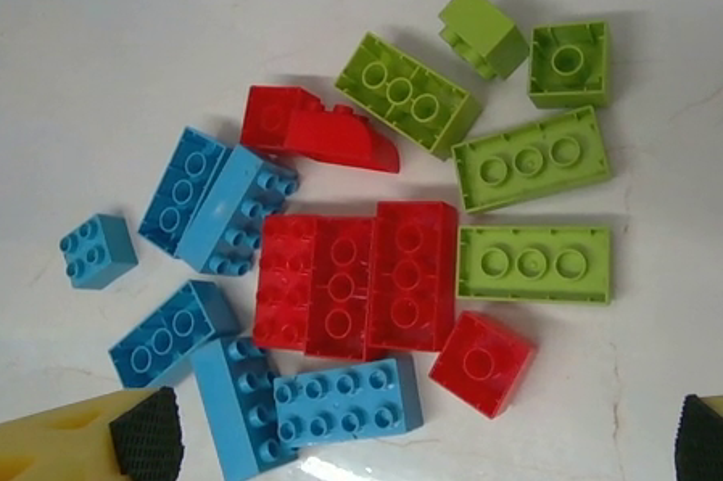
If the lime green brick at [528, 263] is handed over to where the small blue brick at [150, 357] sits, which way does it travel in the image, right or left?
left
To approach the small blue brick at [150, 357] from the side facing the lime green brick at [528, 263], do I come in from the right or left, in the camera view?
right
